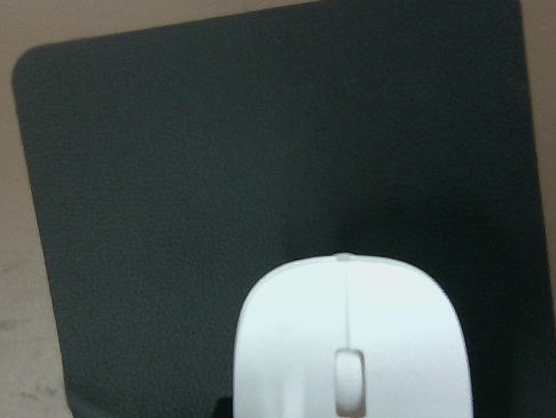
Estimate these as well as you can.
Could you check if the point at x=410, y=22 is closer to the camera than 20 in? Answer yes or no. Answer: Yes.
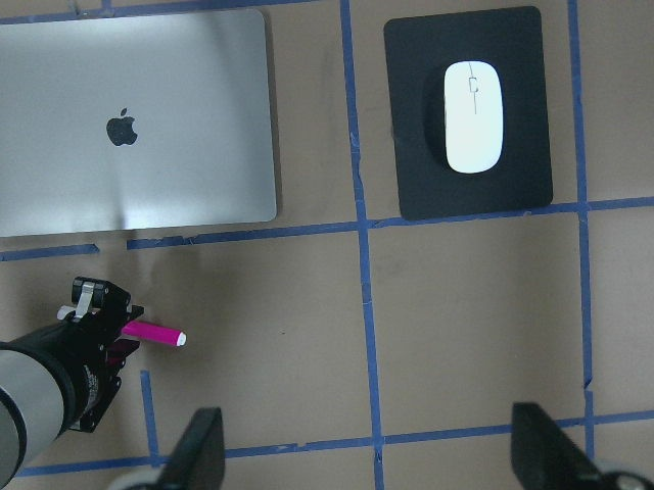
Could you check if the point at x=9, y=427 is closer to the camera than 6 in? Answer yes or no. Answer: No.
